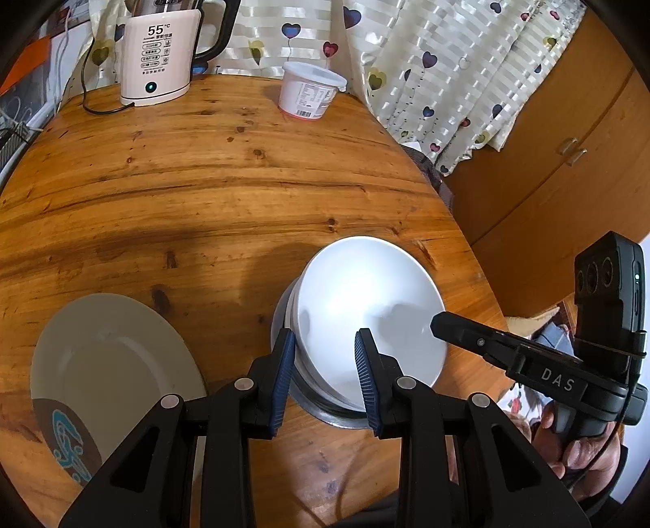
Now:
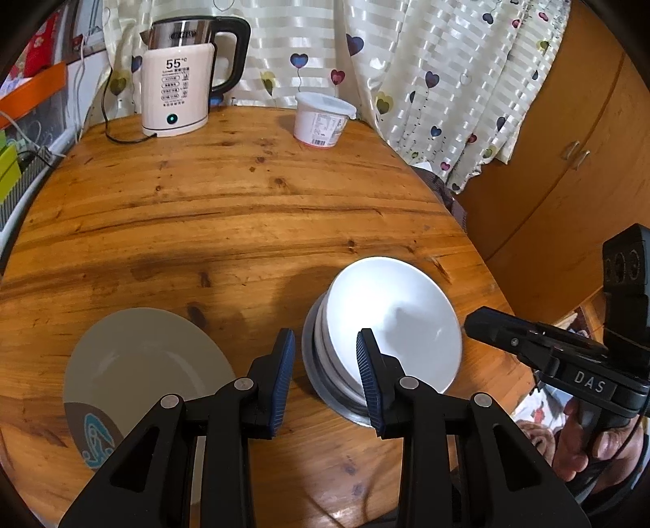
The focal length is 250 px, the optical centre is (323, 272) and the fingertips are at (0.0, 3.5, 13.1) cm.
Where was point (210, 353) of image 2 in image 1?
[172, 345]
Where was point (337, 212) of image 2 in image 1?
[318, 187]
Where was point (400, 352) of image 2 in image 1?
[388, 347]
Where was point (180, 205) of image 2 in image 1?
[151, 178]
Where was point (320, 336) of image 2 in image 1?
[290, 324]
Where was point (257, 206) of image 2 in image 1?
[232, 179]
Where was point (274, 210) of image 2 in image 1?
[250, 183]
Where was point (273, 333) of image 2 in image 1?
[242, 320]
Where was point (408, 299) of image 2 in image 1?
[391, 289]
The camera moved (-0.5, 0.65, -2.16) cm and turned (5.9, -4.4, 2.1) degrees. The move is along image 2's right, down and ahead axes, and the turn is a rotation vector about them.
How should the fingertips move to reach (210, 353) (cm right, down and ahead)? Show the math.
Same point in image 1: (172, 345)
Lens distortion: too large to triangulate
Depth ~ 15.7 cm
Right of the camera ~ -7.9 cm
Down from the camera ~ 5.7 cm
Offset = (right, down, depth) - fingertips = (-7.9, 5.7, 15.7) - (0.0, 3.5, 13.1) = (-7.9, 2.2, 2.6) cm
Between the fingers? no
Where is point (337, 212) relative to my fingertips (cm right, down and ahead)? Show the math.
Same point in image 1: (318, 187)
Lens distortion: small
Without the rotation = (318, 187) rotated by (-5.9, 4.4, -2.1) degrees = (335, 215)
Shift in y = 215 - 212 = 3 px, too small to triangulate
Depth ~ 33.4 cm
Right of the camera = (x - centre x) * depth / focal length = (337 - 323) * 33.4 / 250 = 1.9 cm
Down from the camera = (y - centre y) * depth / focal length = (212 - 272) * 33.4 / 250 = -8.0 cm
Offset = (right, down, depth) - fingertips = (1.9, -8.0, 33.4) - (0.0, 3.5, 13.1) = (1.9, -11.5, 20.3) cm
Between the fingers? no
